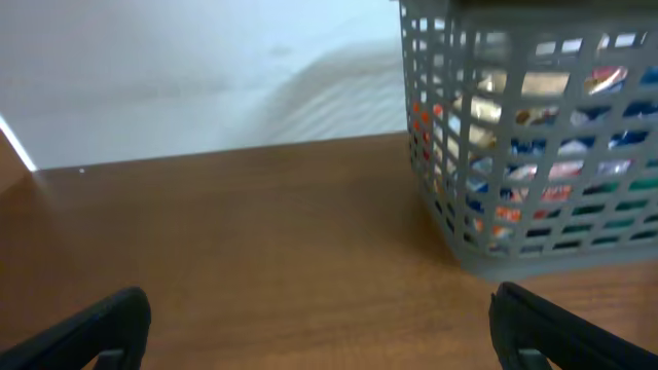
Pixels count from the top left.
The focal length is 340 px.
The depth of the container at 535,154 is 245 millimeters.
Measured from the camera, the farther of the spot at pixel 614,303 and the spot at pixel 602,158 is the spot at pixel 614,303.
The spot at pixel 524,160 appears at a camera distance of 249 millimeters.
